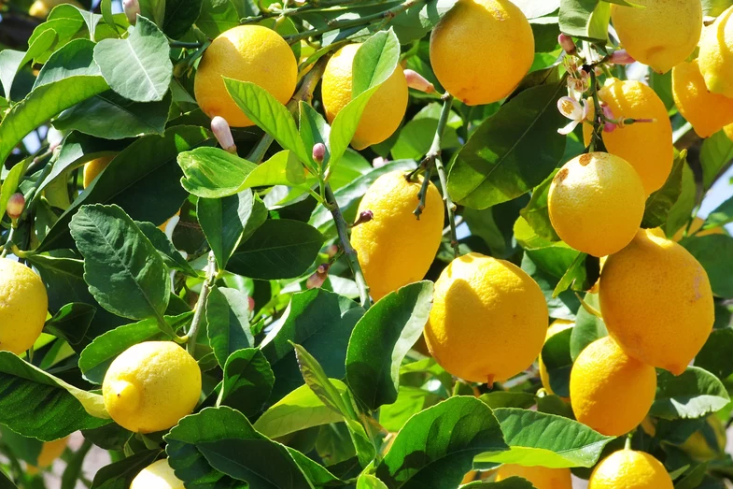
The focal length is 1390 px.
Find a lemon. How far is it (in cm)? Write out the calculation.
Position in the image: (656, 301)
Edges: (635, 237), (683, 370)
Size in pixels = sqrt((683 - 635)^2 + (370 - 237)^2) = 141 px
Real size: about 8.7 cm
Distance from the camera = focal length * real size / size in pixels = 1390 * 8.7 / 141 = 85.8 cm
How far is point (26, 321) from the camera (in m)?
0.795
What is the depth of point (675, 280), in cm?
83.8
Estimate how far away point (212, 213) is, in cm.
82.5
